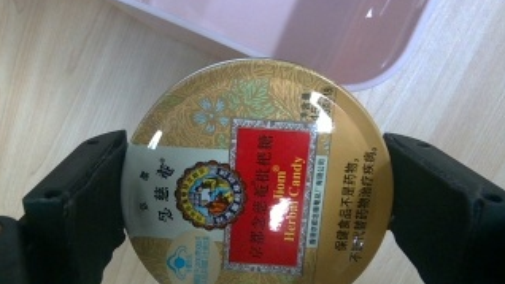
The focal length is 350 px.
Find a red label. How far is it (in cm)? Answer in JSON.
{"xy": [270, 149], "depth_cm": 8.4}
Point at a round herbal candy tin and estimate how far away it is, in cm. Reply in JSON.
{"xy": [256, 172], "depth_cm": 8.5}
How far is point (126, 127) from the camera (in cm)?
27.3
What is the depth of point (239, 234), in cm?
8.8
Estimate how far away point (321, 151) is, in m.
0.084
